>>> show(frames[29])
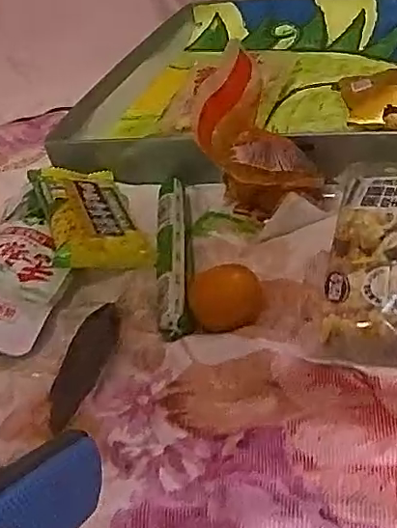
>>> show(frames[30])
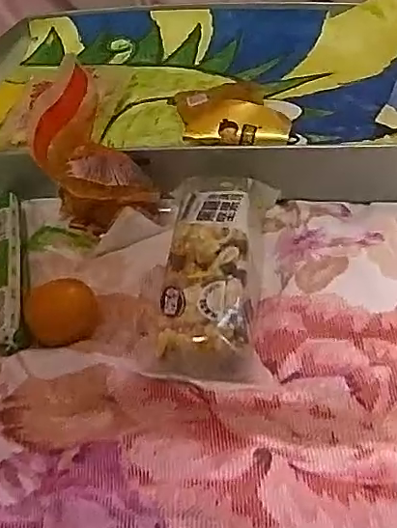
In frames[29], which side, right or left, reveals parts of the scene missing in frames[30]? left
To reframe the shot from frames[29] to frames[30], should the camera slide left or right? right
